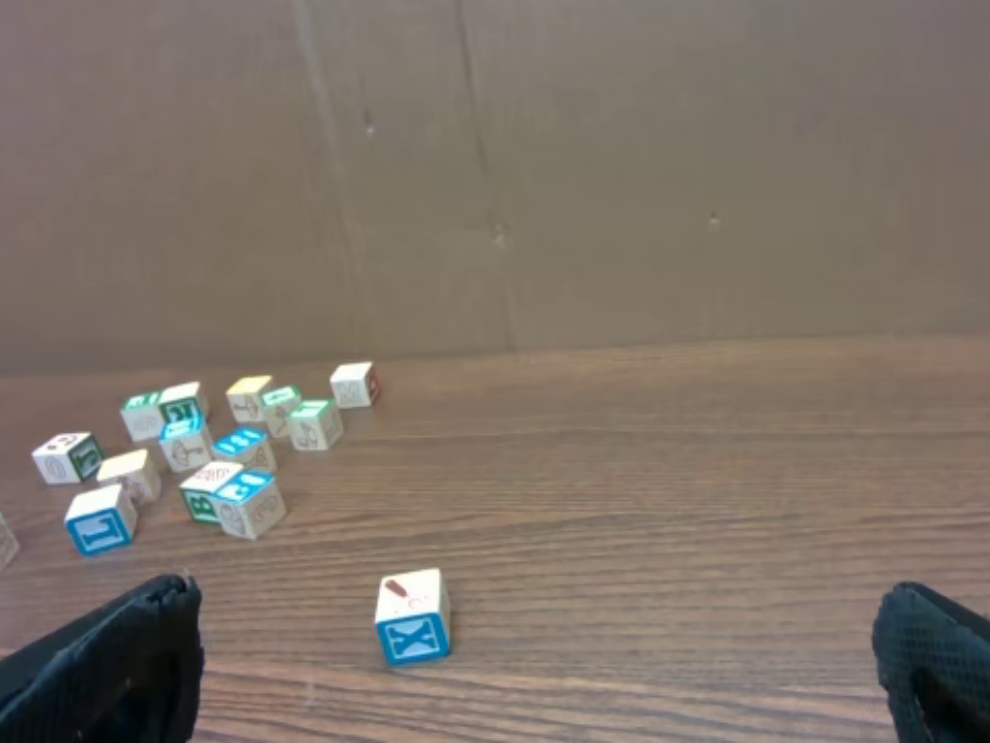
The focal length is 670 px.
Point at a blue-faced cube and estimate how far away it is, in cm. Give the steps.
Pixel: (102, 512)
Endpoints: (92, 492), (110, 549)
Size in the image = sqrt((110 - 92)**2 + (549 - 492)**2) = 60 px
True size ~ 4.0 cm
Depth = focal length * true size / size in the image = 670 * 4.0 / 60 = 44.7 cm
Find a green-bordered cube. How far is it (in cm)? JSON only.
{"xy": [312, 422], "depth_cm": 51.6}
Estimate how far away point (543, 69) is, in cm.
54.3
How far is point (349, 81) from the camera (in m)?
0.57
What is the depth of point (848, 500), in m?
0.39
